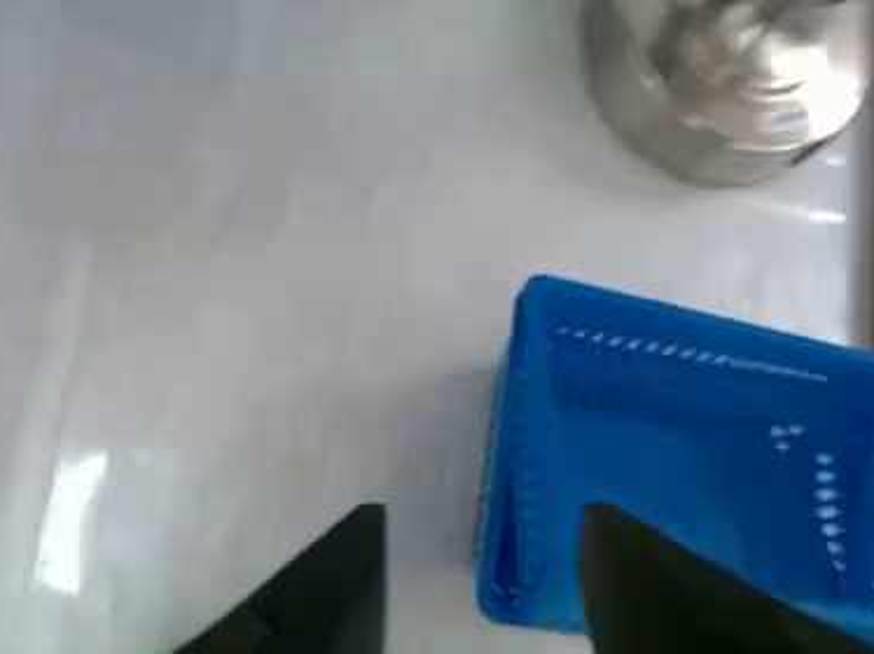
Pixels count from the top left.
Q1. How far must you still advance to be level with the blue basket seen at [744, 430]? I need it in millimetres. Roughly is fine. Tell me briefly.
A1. 210 millimeters more.

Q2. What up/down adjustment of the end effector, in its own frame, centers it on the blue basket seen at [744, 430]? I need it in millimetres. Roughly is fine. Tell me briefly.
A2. It's 63 millimeters down.

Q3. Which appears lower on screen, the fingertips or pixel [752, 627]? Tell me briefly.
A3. Pixel [752, 627] is lower in the photo.

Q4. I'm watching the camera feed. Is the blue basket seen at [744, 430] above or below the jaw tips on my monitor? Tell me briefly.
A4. The blue basket seen at [744, 430] appears above the jaw tips in the picture.

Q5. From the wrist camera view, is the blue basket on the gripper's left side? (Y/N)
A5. N

